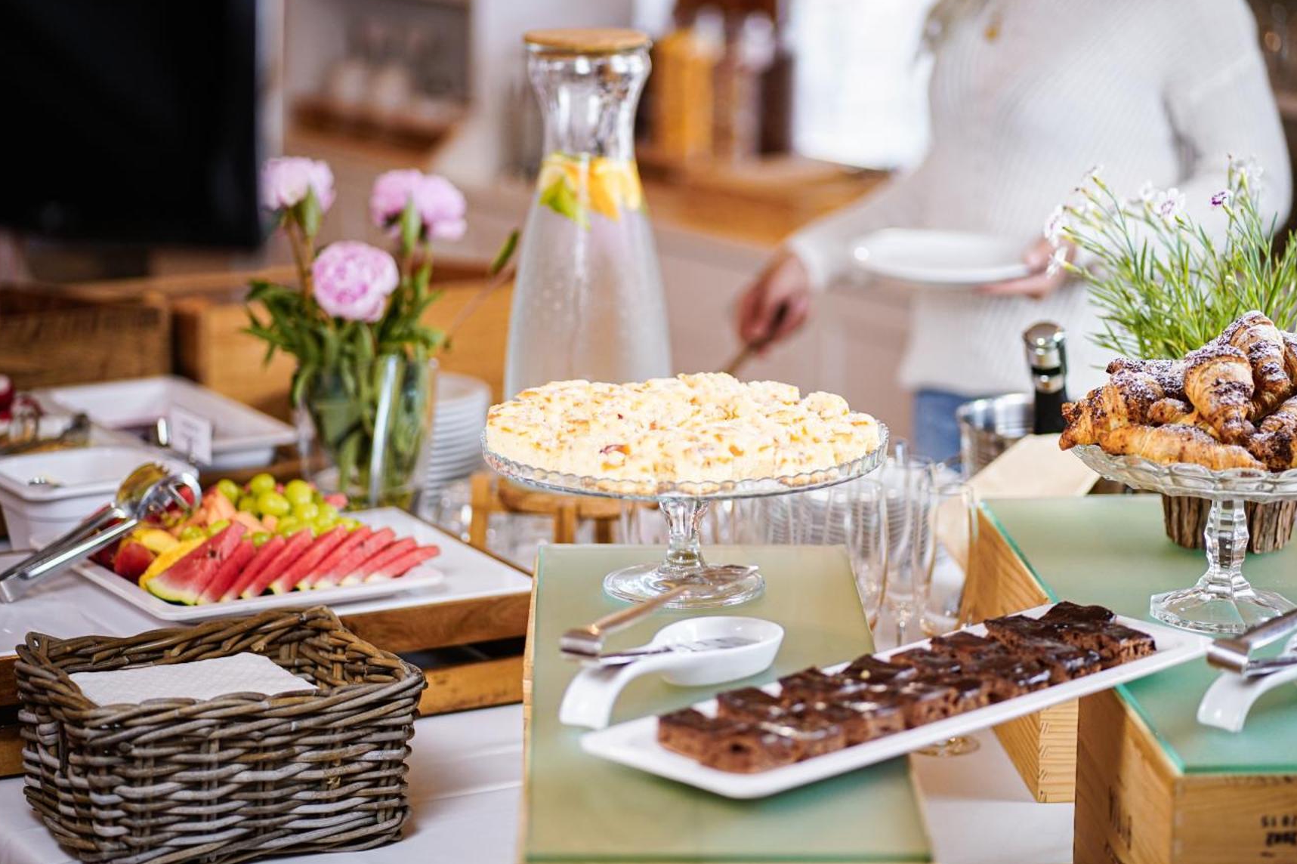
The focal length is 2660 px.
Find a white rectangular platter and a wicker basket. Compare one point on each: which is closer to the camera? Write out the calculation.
White rectangular platter: at (878, 749), depth ≈ 167.2 cm
Wicker basket: at (218, 748), depth ≈ 189.5 cm
Comparison: 167.2 < 189.5
Closer to the camera: white rectangular platter
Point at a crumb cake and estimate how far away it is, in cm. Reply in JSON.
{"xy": [679, 429], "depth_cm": 197.2}
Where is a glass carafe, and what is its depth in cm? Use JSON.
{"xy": [587, 222], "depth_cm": 252.8}
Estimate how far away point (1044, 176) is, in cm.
311.7
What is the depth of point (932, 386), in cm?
323.9
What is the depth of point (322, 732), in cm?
192.5
